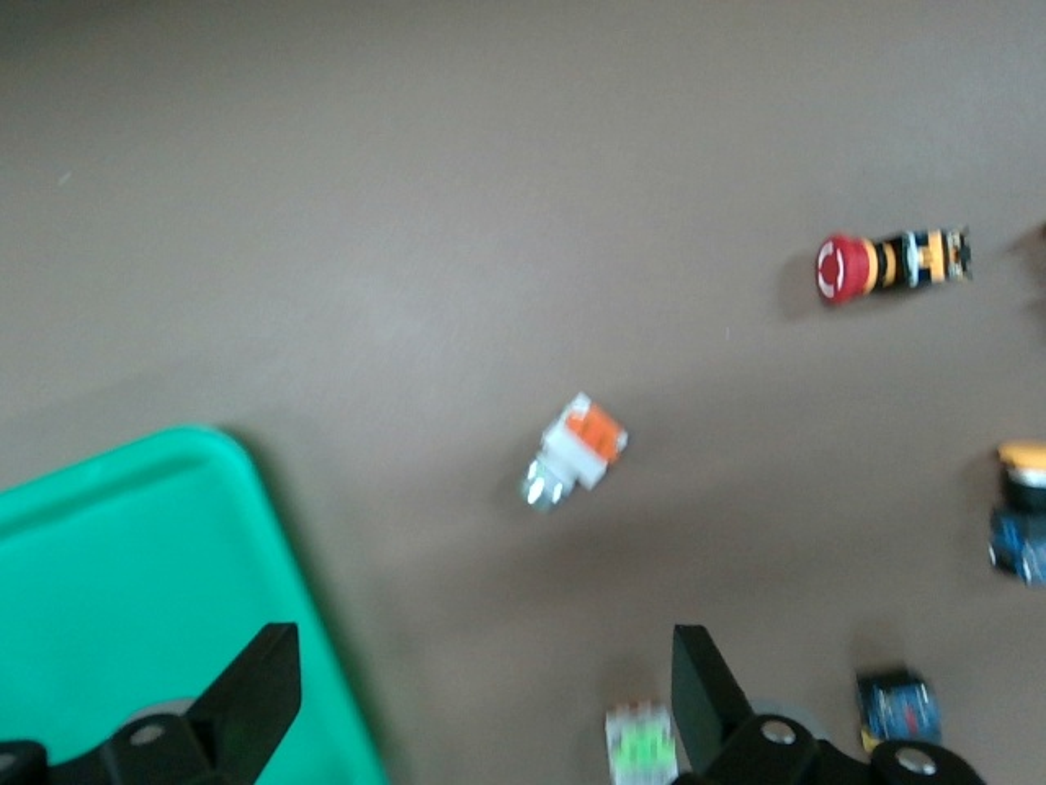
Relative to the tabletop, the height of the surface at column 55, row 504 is 0.6 inches.
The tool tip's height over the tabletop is 8.5 inches.
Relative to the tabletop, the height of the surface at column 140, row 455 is 0.9 inches.
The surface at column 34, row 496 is 0.8 inches above the tabletop.
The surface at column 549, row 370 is 0.0 inches above the tabletop.
